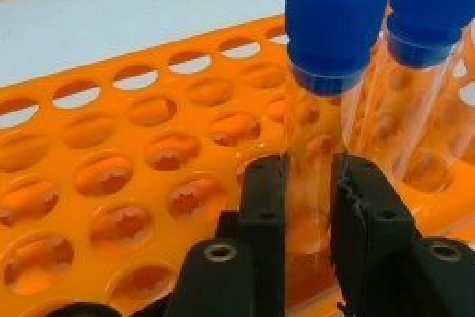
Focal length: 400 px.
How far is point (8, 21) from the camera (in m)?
0.272
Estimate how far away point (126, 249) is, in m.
0.112
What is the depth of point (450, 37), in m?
0.063
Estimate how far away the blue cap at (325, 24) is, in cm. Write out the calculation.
True span ≈ 1.3 cm
Edge pixels: (286, 24), (380, 24)
Span in pixels = 380 - 286 = 94 px
Distance = focal length · true span / span in pixels = 400 · 1.3 / 94 = 5.5 cm
